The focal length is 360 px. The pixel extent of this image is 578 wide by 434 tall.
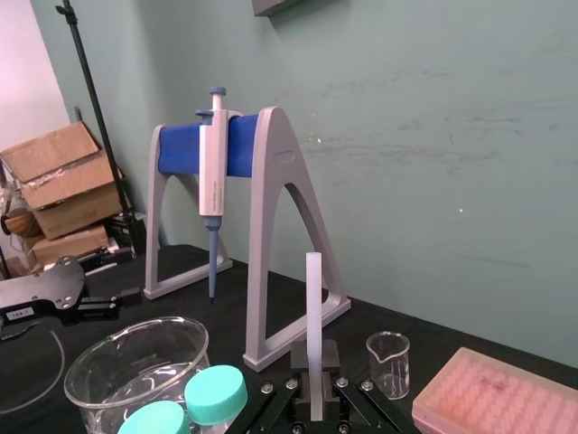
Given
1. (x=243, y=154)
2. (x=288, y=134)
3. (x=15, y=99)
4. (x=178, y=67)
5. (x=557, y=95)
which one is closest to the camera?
(x=288, y=134)

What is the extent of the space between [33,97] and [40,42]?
0.316 m

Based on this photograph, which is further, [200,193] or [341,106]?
[341,106]

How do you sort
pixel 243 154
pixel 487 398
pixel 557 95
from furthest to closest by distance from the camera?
pixel 557 95 → pixel 243 154 → pixel 487 398

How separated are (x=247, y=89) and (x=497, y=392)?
87.1cm

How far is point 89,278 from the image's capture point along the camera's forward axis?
2.389ft

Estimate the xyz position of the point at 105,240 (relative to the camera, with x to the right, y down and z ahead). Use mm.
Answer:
(-861, 79, 1627)

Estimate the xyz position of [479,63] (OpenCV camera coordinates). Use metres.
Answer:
(0.287, -0.245, 0.543)

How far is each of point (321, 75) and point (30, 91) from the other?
213.8 centimetres

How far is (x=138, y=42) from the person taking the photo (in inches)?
50.05

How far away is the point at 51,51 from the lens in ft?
6.719

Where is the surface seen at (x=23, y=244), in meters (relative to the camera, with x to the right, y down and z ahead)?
(-1.412, 0.114, 1.846)

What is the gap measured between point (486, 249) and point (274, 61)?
2.014 feet

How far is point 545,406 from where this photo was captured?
244 mm

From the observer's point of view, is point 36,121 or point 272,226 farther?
point 36,121

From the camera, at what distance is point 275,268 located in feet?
3.518

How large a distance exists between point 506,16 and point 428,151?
223 mm

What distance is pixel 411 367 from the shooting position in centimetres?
36.7

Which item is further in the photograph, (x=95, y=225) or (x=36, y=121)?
(x=36, y=121)

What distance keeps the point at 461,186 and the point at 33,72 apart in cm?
247.2

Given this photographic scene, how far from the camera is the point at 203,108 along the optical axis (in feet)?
3.613

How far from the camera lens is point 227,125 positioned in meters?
0.406

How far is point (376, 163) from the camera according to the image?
0.725 meters
